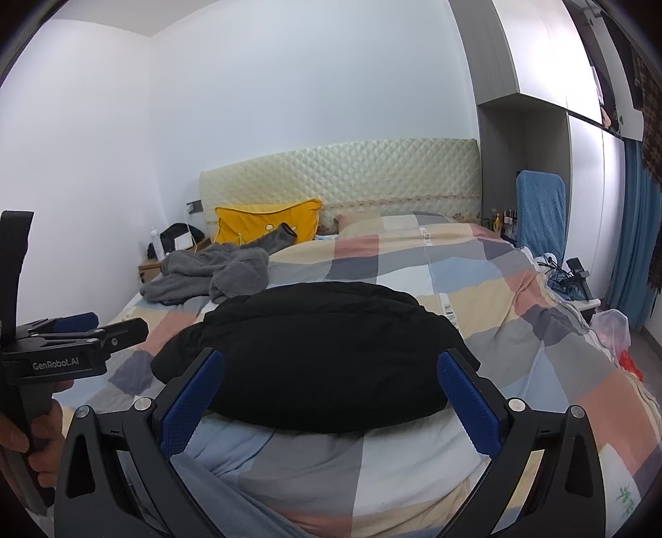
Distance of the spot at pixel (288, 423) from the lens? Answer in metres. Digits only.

0.320

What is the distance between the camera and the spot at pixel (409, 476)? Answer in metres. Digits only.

0.258

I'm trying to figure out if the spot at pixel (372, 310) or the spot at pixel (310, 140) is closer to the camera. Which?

spot at pixel (372, 310)

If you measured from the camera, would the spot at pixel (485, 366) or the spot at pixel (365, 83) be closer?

spot at pixel (485, 366)

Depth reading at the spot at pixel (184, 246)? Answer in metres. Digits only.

1.455

